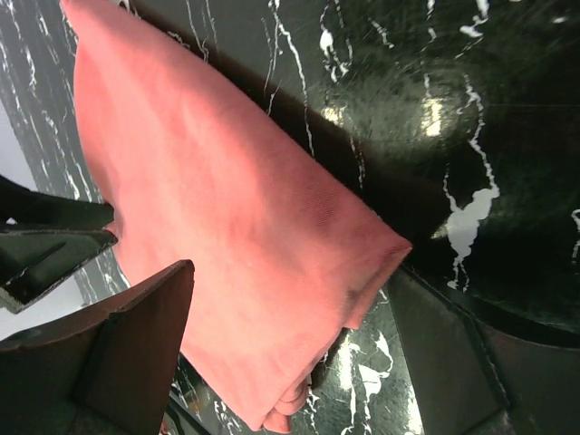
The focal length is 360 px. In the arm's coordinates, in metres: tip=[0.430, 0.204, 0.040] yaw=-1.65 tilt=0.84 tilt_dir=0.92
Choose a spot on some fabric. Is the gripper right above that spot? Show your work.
Fabric: at (204, 180)
Spot straight below the gripper: (294, 264)
Gap right in the picture ≈ -0.065 m
Gap up in the picture ≈ 0.022 m
Picture right, in the arm's axes = (cos(yaw), sin(yaw)) = (cos(-1.65), sin(-1.65)) = (-0.079, -0.997)
Picture up, in the arm's axes = (-sin(yaw), cos(yaw)) = (0.997, -0.079)
Move = gap right × picture right + gap up × picture up = -0.065 × (-0.079, -0.997) + 0.022 × (0.997, -0.079) = (0.027, 0.063) m
New position = tip + move = (0.430, 0.204) + (0.027, 0.063) = (0.457, 0.267) m
Distance to move = √(0.027² + 0.063²) = 0.069 m
Lined up (within 0.02 m)? 0.069 ≥ 0.02, so no
